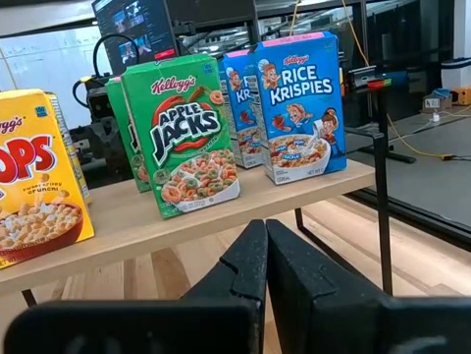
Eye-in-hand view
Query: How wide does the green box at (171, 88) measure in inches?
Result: 3 inches
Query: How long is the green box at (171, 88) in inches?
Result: 5 inches
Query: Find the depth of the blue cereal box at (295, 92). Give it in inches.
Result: 11 inches
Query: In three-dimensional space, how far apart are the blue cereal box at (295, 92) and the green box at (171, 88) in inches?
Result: 4 inches
